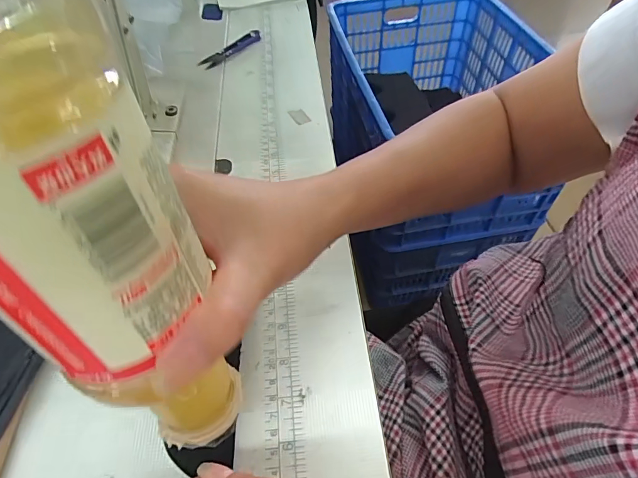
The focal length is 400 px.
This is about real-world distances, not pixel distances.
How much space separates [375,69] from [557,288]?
103.9 centimetres

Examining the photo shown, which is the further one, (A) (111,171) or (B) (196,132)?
(B) (196,132)

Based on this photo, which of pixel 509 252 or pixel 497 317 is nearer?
pixel 497 317

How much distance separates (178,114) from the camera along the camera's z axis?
400 millimetres

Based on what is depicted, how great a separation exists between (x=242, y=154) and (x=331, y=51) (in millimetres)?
740

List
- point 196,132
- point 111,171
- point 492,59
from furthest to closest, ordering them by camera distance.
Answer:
point 492,59
point 196,132
point 111,171

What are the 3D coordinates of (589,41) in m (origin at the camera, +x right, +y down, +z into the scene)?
(0.165, -0.121, 0.243)

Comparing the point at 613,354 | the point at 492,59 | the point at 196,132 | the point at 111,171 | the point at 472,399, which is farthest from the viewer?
the point at 492,59

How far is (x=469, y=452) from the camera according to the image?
0.30 meters

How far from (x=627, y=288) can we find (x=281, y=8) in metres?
0.55

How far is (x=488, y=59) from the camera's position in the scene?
3.475 ft

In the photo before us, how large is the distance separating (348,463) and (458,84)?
1247 millimetres

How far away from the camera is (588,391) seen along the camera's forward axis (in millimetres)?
210

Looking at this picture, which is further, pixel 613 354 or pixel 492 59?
pixel 492 59

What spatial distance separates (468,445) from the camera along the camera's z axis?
30.2cm

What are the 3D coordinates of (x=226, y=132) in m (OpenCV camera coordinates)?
(-0.093, -0.107, 0.399)

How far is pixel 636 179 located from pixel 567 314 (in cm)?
8.5

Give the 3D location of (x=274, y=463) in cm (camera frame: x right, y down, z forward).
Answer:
(-2.5, 12.7, 22.5)

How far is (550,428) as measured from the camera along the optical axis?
0.19 meters

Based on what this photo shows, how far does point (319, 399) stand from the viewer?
0.25 meters

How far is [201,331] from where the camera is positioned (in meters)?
0.13

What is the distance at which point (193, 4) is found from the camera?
513 millimetres

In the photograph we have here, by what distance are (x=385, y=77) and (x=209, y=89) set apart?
541mm
